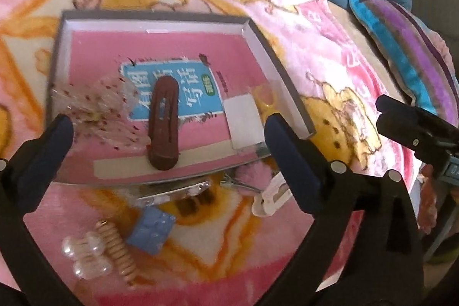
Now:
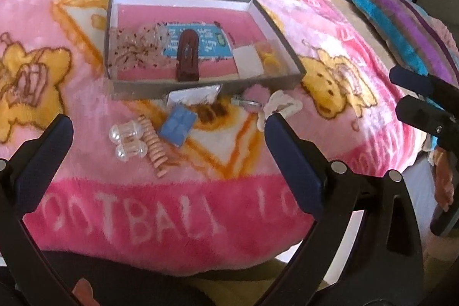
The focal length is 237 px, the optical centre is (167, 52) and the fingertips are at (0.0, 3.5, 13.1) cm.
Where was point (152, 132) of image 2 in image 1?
[119, 242]
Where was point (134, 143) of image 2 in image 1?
[94, 263]
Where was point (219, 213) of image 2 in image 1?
out of view
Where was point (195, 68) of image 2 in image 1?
[174, 143]
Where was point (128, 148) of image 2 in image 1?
[88, 268]
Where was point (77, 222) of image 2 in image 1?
out of view
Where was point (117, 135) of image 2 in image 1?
[72, 251]
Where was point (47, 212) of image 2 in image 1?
out of view
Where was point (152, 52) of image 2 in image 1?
[114, 122]
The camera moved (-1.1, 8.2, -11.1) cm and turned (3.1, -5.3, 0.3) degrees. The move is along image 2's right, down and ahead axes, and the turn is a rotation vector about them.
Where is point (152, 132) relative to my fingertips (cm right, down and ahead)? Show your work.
Same point in image 1: (119, 242)
Lens distortion: too large to triangulate
Estimated depth: about 25.5 cm
Right of the camera: about -1.6 cm
Down from the camera: about 9.0 cm
Offset = (right, down, depth) - fingertips = (-1.6, 9.0, 25.5) - (0.0, 3.5, 13.1) = (-1.6, 5.5, 12.4) cm
Between the fingers? no
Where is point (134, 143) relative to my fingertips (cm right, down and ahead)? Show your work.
Same point in image 1: (94, 263)
Lens distortion: too large to triangulate
Estimated depth: about 23.5 cm
Right of the camera: about -3.5 cm
Down from the camera: about 9.6 cm
Offset = (right, down, depth) - fingertips = (-3.5, 9.6, 23.5) - (0.0, 3.5, 13.1) = (-3.5, 6.1, 10.4) cm
Between the fingers? no
